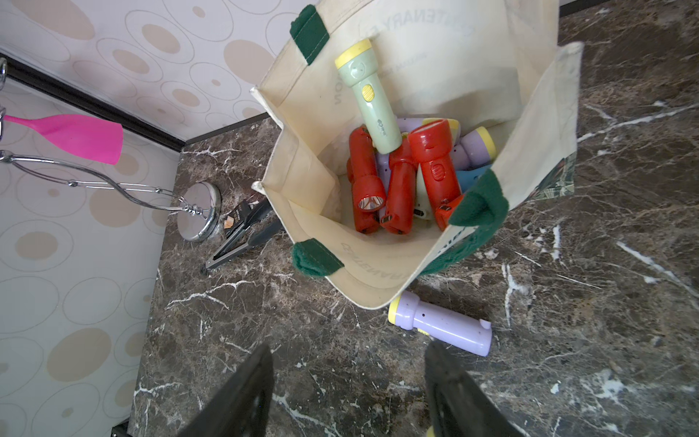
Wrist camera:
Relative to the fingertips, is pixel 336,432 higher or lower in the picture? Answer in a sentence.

In the picture, pixel 336,432 appears lower than the fingertips.

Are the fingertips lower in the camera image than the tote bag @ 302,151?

Yes.

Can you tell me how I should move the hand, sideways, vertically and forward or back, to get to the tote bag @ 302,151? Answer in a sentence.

The tote bag @ 302,151 is 5.1 cm to the left, 2.9 cm up and 20.0 cm forward.

